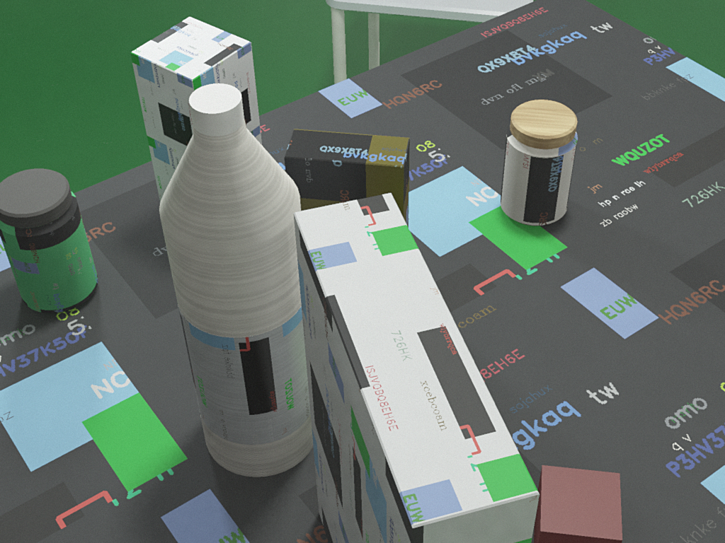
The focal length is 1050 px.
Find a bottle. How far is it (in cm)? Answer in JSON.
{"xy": [238, 289], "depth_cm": 64.9}
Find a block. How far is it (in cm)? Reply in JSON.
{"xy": [578, 506], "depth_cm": 70.1}
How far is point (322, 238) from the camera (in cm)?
54.7
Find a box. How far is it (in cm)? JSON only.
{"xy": [398, 393], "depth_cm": 47.1}
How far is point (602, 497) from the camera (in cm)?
70.6
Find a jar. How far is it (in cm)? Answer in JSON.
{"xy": [539, 162], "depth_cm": 92.6}
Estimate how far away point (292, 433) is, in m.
0.767
